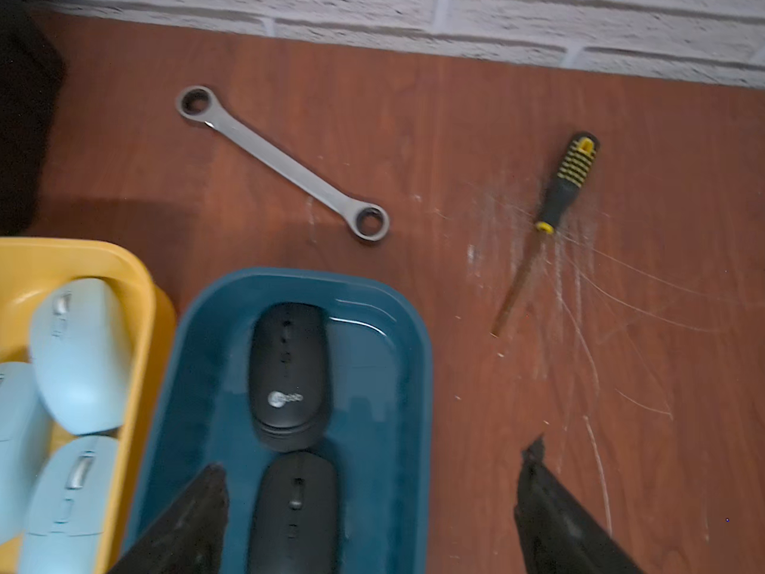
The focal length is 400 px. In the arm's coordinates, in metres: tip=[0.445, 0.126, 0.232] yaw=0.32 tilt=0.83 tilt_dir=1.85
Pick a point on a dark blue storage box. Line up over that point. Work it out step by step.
Dark blue storage box: pixel (377, 441)
Where the gripper would land: (371, 445)
Error right in the picture ≈ 0.005 m
Error up in the picture ≈ 0.003 m
Picture right, in the arm's axes = (cos(yaw), sin(yaw)) = (cos(0.32), sin(0.32)) = (0.949, 0.315)
Picture up, in the arm's axes = (-sin(yaw), cos(yaw)) = (-0.315, 0.949)
Move = error right × picture right + error up × picture up = 0.005 × (0.949, 0.315) + 0.003 × (-0.315, 0.949) = (0.004, 0.004) m
New position = tip + move = (0.445, 0.126) + (0.004, 0.004) = (0.449, 0.130) m
Distance to move = √(0.004² + 0.004²) = 0.006 m
Lined up already (within 0.02 m)? 0.006 < 0.02, so yes
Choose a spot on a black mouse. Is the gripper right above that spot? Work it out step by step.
Black mouse: pixel (293, 541)
Where the gripper would land: (371, 445)
Error right in the picture ≈ -0.047 m
Error up in the picture ≈ -0.050 m
Picture right, in the arm's axes = (cos(yaw), sin(yaw)) = (cos(0.32), sin(0.32)) = (0.949, 0.315)
Picture up, in the arm's axes = (-sin(yaw), cos(yaw)) = (-0.315, 0.949)
Move = error right × picture right + error up × picture up = -0.047 × (0.949, 0.315) + (-0.050) × (-0.315, 0.949) = (-0.029, -0.062) m
New position = tip + move = (0.445, 0.126) + (-0.029, -0.062) = (0.416, 0.064) m
Distance to move = √((-0.029)² + (-0.062)²) = 0.068 m
Lined up (within 0.02 m)? 0.068 ≥ 0.02, so no
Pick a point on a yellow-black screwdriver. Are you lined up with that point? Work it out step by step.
Yellow-black screwdriver: pixel (568, 180)
Where the gripper would land: (371, 445)
Error right in the picture ≈ 0.170 m
Error up in the picture ≈ 0.203 m
Picture right, in the arm's axes = (cos(yaw), sin(yaw)) = (cos(0.32), sin(0.32)) = (0.949, 0.315)
Picture up, in the arm's axes = (-sin(yaw), cos(yaw)) = (-0.315, 0.949)
Move = error right × picture right + error up × picture up = 0.170 × (0.949, 0.315) + 0.203 × (-0.315, 0.949) = (0.097, 0.246) m
New position = tip + move = (0.445, 0.126) + (0.097, 0.246) = (0.542, 0.372) m
Distance to move = √(0.097² + 0.246²) = 0.264 m
Lined up (within 0.02 m)? 0.264 ≥ 0.02, so no
